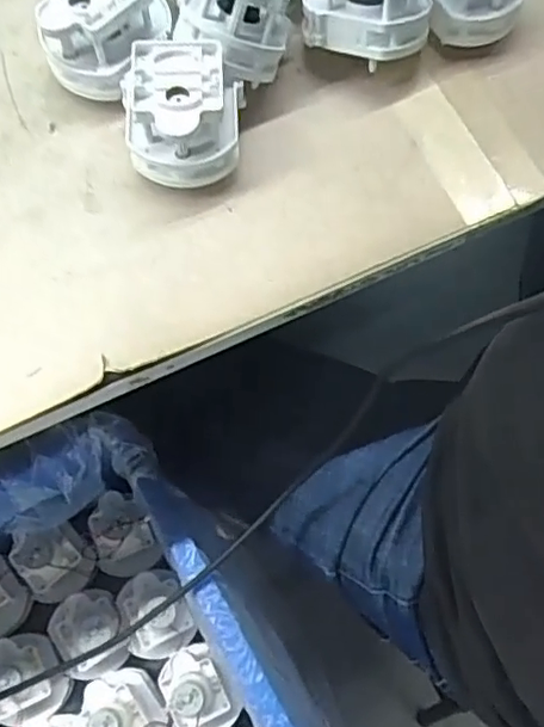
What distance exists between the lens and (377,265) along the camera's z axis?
35.9 cm

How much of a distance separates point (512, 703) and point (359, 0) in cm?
41.0

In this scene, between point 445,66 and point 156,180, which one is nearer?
point 156,180

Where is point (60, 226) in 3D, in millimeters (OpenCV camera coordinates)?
(-110, -71, 362)

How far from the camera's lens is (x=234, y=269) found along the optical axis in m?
0.357

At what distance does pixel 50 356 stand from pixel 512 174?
0.871 feet

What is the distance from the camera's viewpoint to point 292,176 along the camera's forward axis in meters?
0.375

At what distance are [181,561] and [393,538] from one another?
0.149m

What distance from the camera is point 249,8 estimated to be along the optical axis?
34.9 centimetres

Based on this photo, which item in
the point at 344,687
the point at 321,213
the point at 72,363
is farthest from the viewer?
the point at 344,687

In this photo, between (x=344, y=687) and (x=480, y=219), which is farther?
(x=344, y=687)

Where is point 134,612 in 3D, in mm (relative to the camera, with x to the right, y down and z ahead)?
(-110, 199, 528)

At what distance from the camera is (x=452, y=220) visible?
14.53 inches

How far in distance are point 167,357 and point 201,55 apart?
0.482 ft

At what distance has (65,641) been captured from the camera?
524 millimetres

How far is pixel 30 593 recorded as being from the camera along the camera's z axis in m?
0.555

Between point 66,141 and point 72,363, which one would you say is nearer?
point 72,363

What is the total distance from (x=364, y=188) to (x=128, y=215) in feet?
0.418

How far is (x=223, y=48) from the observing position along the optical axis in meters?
0.349

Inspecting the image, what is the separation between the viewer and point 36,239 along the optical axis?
35.9cm

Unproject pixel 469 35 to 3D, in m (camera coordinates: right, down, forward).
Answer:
(0.112, -0.184, 0.395)

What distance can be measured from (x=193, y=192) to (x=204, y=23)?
3.15 inches

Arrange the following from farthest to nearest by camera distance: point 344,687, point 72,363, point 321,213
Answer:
point 344,687 → point 321,213 → point 72,363
